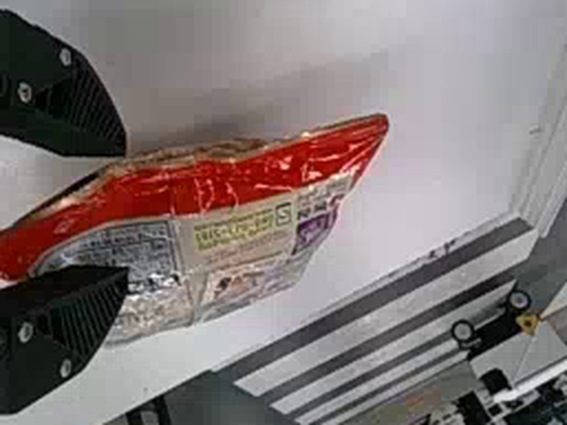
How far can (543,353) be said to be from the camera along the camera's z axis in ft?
12.730

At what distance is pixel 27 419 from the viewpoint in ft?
1.466

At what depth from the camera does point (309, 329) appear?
2.824 meters

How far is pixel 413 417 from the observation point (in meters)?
7.411

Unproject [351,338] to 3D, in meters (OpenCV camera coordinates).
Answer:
(0.468, 0.863, 3.295)

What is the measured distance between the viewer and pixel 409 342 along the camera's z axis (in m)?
4.071

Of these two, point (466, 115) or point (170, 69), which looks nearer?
point (170, 69)

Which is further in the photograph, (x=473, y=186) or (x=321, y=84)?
(x=473, y=186)

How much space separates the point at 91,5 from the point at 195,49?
0.165ft

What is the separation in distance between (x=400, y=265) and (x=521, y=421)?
967.8 centimetres

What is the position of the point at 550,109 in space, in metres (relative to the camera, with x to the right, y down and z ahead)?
(0.219, -0.085, 0.391)

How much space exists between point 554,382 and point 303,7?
29.678 ft

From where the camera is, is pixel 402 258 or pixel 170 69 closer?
pixel 170 69

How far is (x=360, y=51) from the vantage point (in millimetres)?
269

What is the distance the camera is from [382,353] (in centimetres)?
396.6

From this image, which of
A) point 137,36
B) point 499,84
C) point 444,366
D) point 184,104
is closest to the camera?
point 137,36

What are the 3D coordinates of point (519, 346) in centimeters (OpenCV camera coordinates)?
(194.1, 110.8, 393.8)

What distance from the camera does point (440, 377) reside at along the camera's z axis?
614.3 cm

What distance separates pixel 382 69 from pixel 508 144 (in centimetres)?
19.2

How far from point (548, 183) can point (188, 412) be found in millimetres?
3141

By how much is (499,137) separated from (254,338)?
31.3 cm

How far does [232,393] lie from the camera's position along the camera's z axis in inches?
125.71

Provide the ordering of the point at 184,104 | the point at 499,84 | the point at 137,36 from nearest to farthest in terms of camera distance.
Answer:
the point at 137,36 → the point at 184,104 → the point at 499,84
